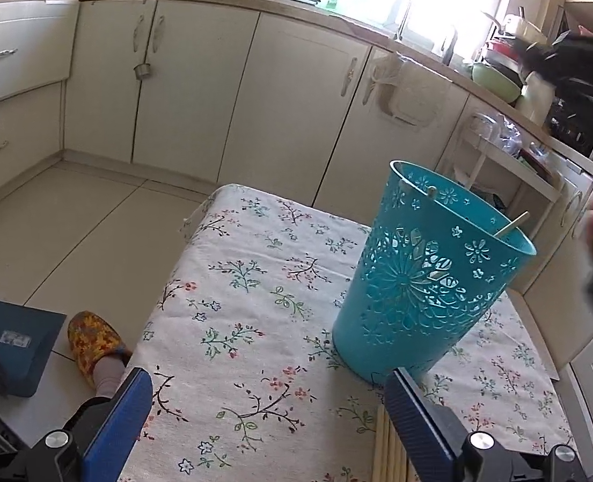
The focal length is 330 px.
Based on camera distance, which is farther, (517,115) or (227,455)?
(517,115)

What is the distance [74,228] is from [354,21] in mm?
1492

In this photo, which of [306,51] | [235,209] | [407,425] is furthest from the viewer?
[306,51]

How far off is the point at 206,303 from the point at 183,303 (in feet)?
0.065

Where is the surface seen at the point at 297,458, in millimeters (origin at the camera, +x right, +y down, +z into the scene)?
(3, 140, 181)

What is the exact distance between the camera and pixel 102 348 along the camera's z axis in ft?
1.734

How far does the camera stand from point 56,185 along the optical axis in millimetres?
1029

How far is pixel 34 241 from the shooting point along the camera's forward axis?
2.569 ft

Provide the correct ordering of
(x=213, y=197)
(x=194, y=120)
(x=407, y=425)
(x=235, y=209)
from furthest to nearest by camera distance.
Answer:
(x=194, y=120) → (x=213, y=197) → (x=235, y=209) → (x=407, y=425)

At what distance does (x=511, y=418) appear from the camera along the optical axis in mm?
264

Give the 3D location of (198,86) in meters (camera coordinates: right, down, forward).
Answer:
(-0.320, -0.542, 1.019)

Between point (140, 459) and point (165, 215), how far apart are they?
1.030 metres

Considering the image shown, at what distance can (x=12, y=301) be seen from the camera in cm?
59.5

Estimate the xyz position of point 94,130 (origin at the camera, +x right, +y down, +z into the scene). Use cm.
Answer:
(-78.8, -47.4, 109.7)

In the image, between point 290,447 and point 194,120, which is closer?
point 290,447

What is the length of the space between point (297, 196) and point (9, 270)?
100.5cm

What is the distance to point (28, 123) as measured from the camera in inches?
33.70

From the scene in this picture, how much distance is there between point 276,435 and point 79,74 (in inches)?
54.06

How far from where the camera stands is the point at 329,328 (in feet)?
0.961

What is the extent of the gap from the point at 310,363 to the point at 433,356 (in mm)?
99

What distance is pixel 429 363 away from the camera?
23.9cm

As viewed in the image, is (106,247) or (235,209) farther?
(106,247)

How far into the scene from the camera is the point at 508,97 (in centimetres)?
98.9
